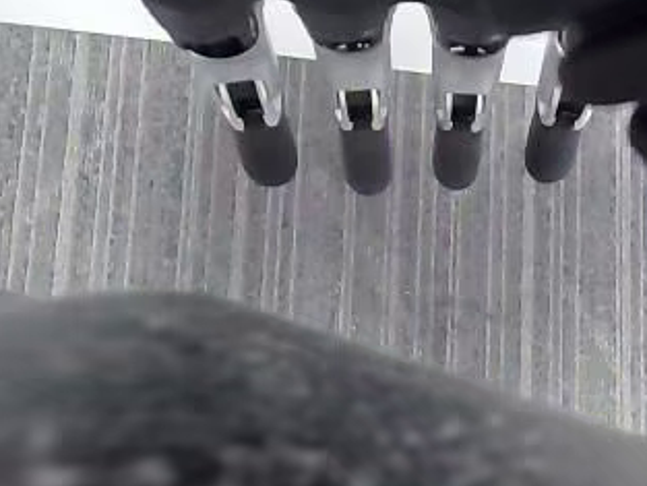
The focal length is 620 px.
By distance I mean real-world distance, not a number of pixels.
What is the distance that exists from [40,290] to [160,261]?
10.0 cm

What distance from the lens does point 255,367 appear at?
0.08 metres

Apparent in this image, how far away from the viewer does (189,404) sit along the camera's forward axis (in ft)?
0.24

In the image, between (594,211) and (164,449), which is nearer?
(164,449)

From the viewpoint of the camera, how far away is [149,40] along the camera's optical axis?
650mm

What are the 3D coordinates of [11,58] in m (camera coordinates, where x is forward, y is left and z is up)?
(0.657, 0.275, 0.170)

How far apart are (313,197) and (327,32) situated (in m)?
0.49

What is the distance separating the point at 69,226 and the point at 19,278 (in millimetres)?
59

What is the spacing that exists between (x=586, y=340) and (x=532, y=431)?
57.4 cm

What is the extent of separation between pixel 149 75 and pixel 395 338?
0.34 m

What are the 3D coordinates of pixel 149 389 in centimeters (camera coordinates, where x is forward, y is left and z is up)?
(7.4, 1.8, -1.6)

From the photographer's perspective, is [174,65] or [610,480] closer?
[610,480]

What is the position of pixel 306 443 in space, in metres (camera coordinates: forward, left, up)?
(0.069, 0.001, -0.021)

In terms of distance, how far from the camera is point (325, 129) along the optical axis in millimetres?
629

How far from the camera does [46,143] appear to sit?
64.6 cm

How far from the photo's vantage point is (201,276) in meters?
0.62

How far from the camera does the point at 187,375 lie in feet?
0.25

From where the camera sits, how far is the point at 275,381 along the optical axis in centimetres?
7.8

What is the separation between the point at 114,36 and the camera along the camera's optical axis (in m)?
0.65

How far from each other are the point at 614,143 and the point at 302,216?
332 millimetres

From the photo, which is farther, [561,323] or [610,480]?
[561,323]
